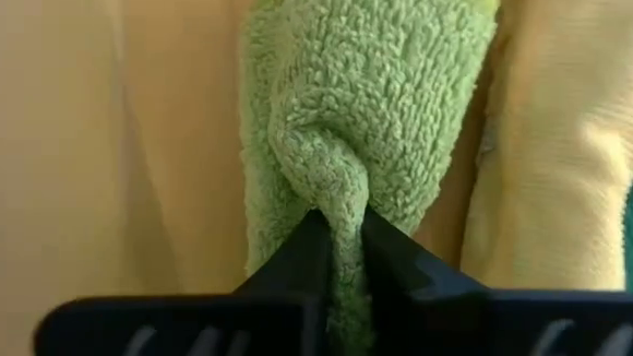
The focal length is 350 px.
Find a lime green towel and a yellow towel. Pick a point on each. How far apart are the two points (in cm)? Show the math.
Lime green towel: at (363, 105), depth ≈ 9.1 cm
Yellow towel: at (565, 150), depth ≈ 10.2 cm
Offset in the image plane ≈ 6.2 cm
Depth offset = 10.2 - 9.1 = 1.1 cm
Total distance = sqrt(offset in the image plane^2 + depth offset^2) = sqrt(6.2^2 + 1.1^2) = 6.3 cm
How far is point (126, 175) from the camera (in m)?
0.118
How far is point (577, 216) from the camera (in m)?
0.099
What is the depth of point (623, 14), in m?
0.102
